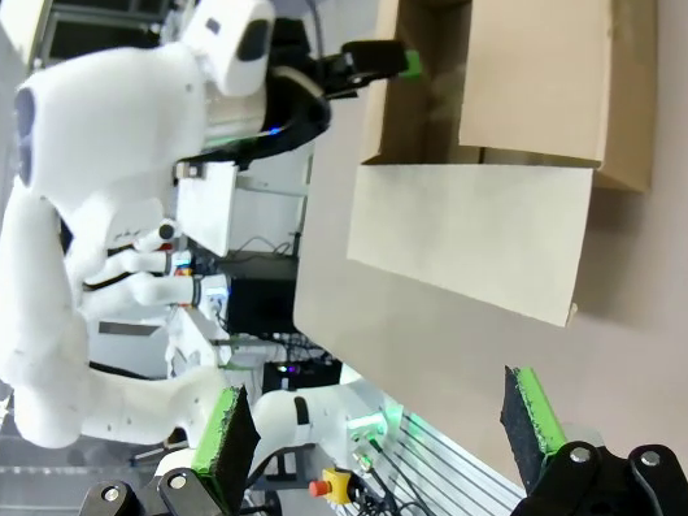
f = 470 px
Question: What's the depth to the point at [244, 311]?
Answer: 187.1 centimeters.

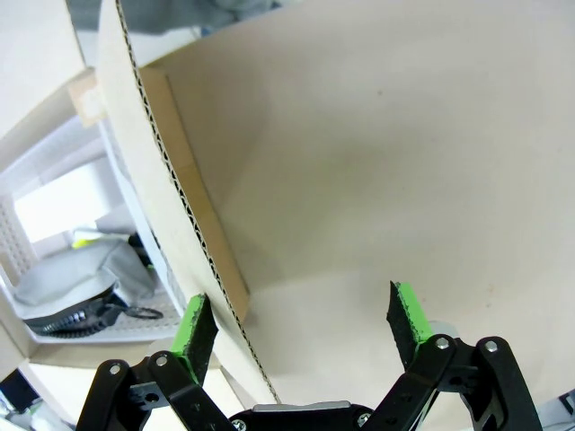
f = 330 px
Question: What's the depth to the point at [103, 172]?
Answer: 30.9 centimeters.

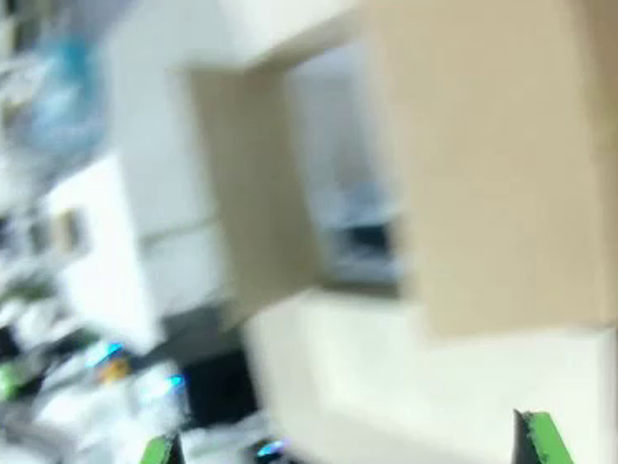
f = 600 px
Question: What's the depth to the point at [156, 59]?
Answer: 310.7 centimeters.

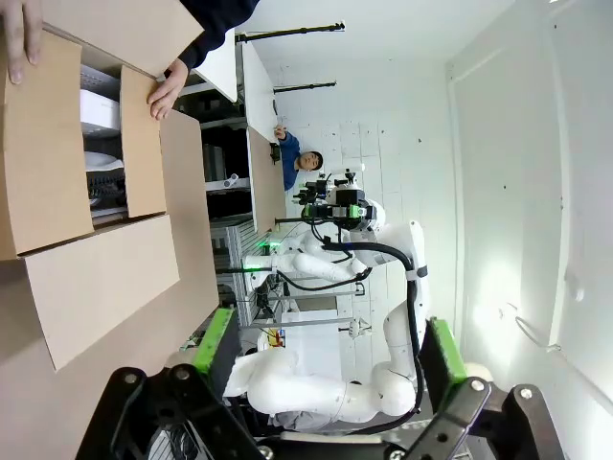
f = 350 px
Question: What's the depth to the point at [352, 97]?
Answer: 316.6 centimeters.

